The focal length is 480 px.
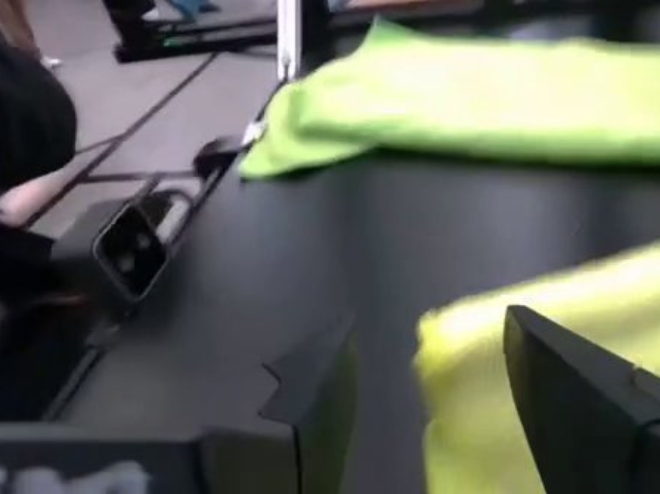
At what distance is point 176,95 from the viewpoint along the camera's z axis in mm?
2838

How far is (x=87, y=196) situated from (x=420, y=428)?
220.2 centimetres

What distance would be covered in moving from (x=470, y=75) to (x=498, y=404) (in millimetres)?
341

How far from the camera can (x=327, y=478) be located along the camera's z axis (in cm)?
7.6

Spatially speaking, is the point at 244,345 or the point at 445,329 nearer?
the point at 445,329

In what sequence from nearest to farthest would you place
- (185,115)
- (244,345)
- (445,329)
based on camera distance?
(445,329), (244,345), (185,115)

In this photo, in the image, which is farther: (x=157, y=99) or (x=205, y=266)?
(x=157, y=99)

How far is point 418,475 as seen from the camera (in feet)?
0.569

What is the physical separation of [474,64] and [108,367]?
37.4cm

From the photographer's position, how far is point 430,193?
0.997ft

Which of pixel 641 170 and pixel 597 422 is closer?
pixel 597 422

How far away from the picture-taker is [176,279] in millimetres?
292

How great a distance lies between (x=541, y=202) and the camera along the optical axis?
0.903ft

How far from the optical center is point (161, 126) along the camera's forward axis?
2.510 m

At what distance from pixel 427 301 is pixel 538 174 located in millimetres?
129

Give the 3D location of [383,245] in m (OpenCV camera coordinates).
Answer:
(0.031, -0.001, 0.276)

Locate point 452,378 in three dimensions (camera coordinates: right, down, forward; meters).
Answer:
(0.033, 0.035, 0.124)

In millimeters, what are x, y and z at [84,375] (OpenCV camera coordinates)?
(-121, 64, 251)

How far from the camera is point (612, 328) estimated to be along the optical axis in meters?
0.125

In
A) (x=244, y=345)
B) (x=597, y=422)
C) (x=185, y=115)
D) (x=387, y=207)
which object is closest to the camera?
(x=597, y=422)

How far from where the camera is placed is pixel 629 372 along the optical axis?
68mm

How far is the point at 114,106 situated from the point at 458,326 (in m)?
3.087
